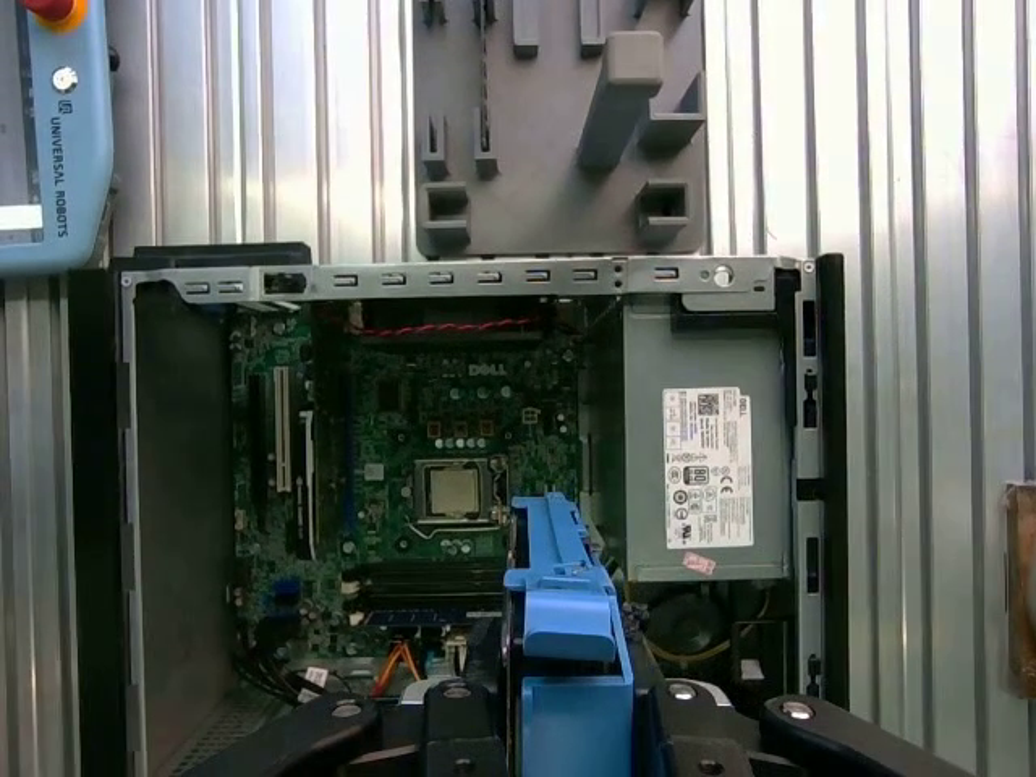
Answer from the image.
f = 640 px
Width across the motherboard, please. Roughly is fine. -> Somewhere near 24cm.
Camera-to-motherboard range? Roughly is fine. -> Its depth is about 45cm.
